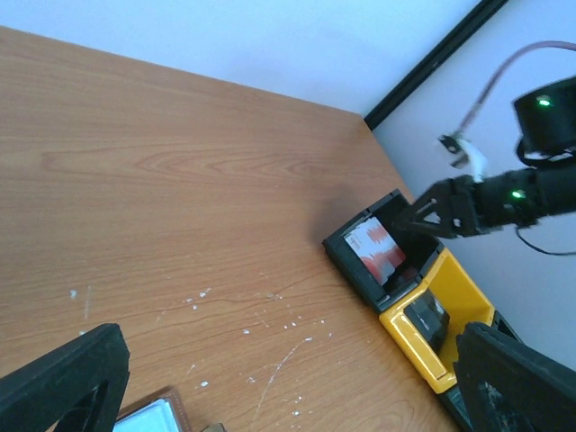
What distance is the point at (181, 302) from the camera at (centimetres)? No need to be exact. Just the number.
Answer:
34
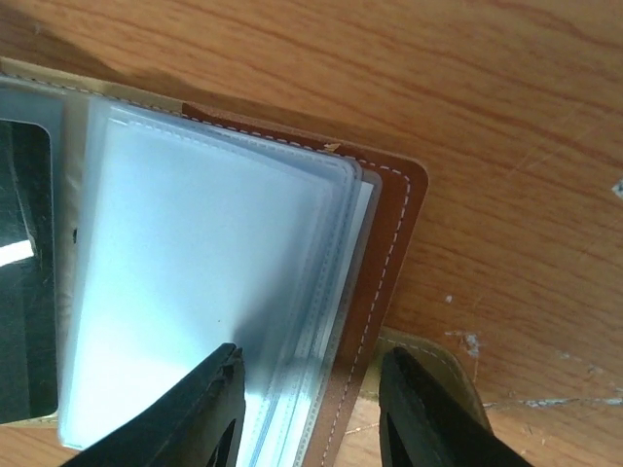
What distance is the point at (377, 436) from the camera at (centimetres)? No need to be exact. Just the number.
Answer:
10
